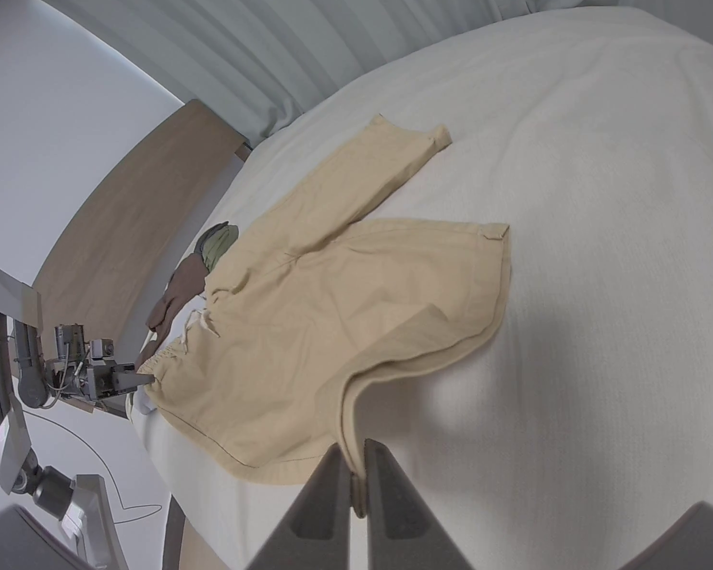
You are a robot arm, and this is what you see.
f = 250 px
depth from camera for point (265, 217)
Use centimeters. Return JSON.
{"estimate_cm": 45.2}
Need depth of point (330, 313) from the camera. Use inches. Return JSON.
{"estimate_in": 9.2}
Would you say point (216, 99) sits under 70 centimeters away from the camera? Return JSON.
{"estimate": false}
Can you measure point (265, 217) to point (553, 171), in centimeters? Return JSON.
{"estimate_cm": 44.0}
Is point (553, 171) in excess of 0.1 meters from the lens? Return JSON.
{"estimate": true}
